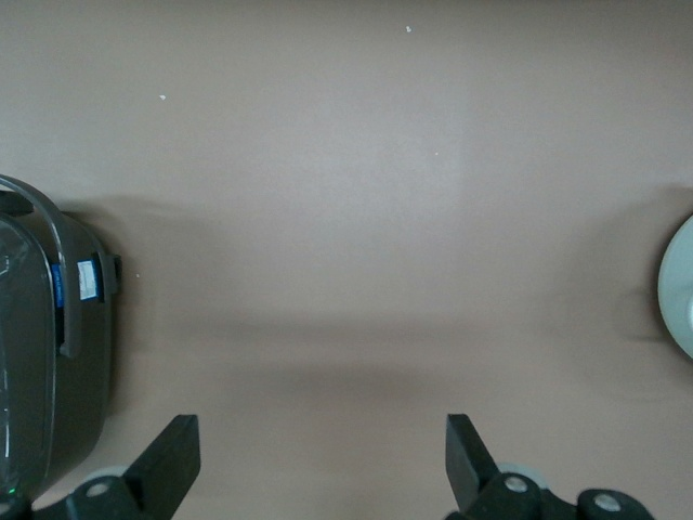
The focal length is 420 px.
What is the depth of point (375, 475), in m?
0.590
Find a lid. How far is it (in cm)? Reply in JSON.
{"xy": [27, 320], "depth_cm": 42.8}
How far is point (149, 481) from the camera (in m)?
0.115
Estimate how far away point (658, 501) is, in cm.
57.8
